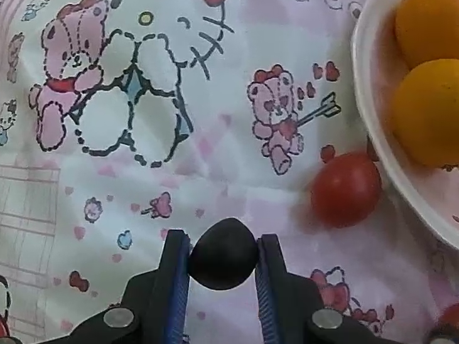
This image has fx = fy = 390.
Question: Is the pink Hello Kitty cloth at (124, 46)'s pixel x-coordinate less than half the image width?
Answer: yes

Question: Which border of the image, left or right, is nearer to the pink Hello Kitty cloth at (124, 46)?
Answer: left

